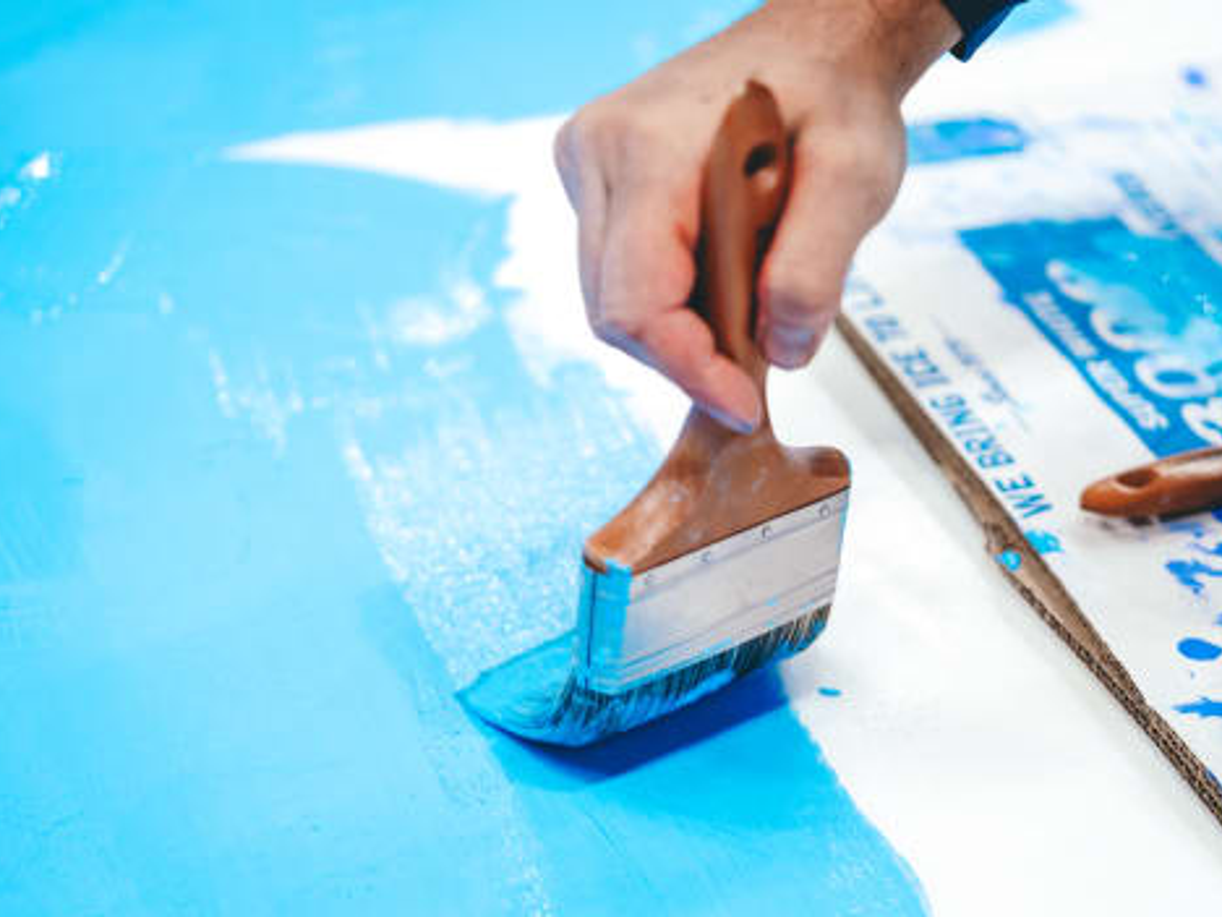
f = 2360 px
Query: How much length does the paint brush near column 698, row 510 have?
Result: 22 centimetres
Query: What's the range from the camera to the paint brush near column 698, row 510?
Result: 80 centimetres
